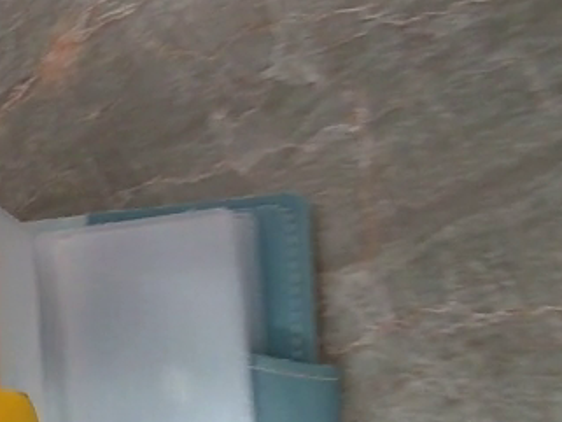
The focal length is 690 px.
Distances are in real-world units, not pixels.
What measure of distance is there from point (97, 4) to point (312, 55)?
0.205 ft

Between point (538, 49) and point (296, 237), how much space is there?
0.066 metres

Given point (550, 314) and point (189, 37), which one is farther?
point (189, 37)

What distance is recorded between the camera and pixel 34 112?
19.0cm

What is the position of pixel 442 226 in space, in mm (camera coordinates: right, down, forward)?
(36, 4, 162)

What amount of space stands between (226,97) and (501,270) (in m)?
0.077

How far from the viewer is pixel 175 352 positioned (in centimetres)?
16.2

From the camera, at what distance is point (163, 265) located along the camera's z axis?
0.165 metres

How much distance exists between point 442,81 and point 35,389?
0.125 meters

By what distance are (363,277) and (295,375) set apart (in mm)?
28

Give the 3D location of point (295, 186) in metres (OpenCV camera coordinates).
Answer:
(0.003, -0.006, 0.171)

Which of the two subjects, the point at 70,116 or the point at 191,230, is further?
the point at 70,116

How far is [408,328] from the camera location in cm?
16.1

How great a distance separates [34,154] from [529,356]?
13.6 cm

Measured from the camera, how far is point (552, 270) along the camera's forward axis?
157mm

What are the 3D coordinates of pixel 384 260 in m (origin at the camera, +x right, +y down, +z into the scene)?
(0.024, 0.012, 0.164)

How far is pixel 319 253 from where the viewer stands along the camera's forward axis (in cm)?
16.8

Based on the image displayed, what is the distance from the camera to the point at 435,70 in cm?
16.7

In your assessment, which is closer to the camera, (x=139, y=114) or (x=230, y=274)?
(x=230, y=274)

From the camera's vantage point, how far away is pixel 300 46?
175 mm

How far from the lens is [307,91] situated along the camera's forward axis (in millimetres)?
173
